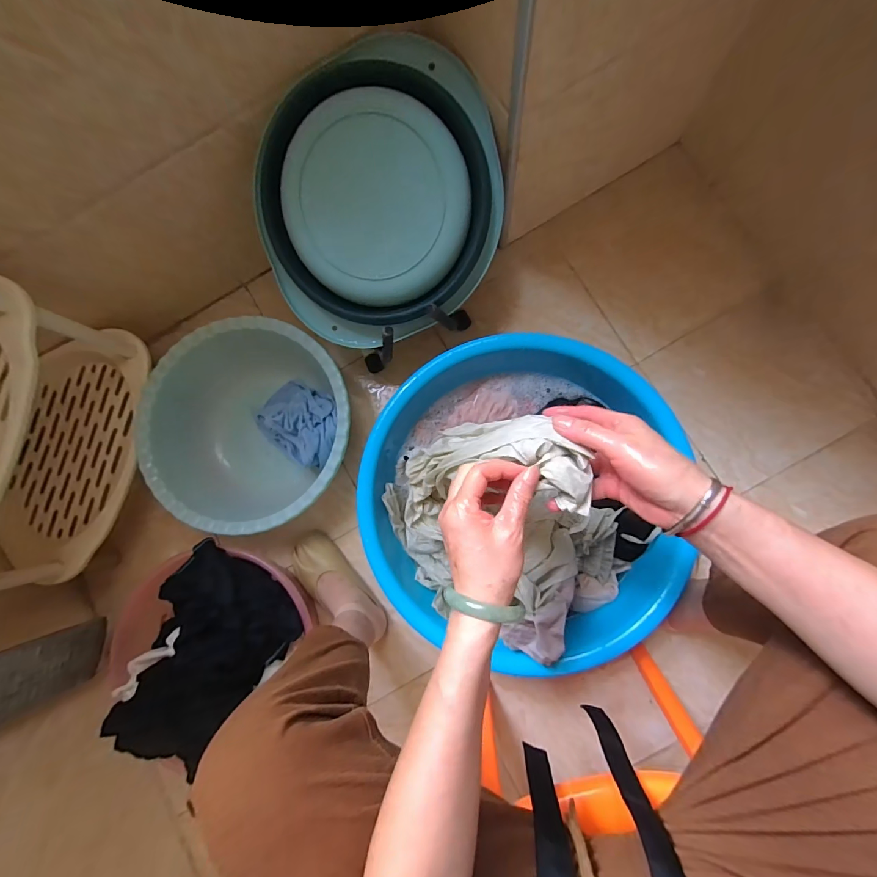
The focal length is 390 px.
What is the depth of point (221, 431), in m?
0.664
